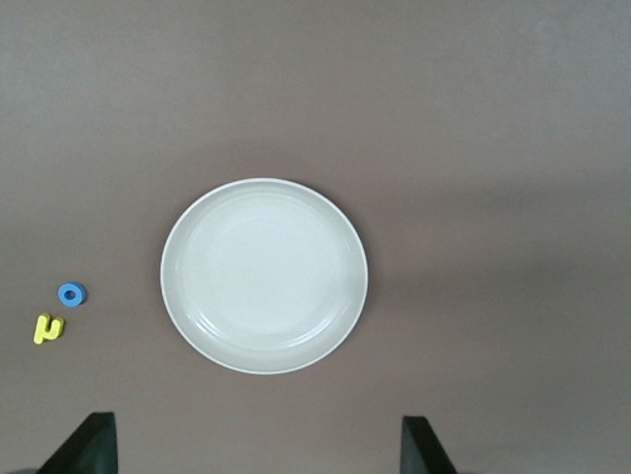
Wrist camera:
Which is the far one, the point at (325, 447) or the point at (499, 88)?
Between the point at (325, 447) and the point at (499, 88), the object deeper in the scene is the point at (325, 447).
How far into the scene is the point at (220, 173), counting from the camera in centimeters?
Measured from the camera, the point at (220, 173) is 46 centimeters away.
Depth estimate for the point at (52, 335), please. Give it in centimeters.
Seen from the camera, the point at (52, 335) lies at a depth of 49 centimeters.
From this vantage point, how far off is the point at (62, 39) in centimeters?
The point at (62, 39) has a depth from the camera of 43 centimeters.
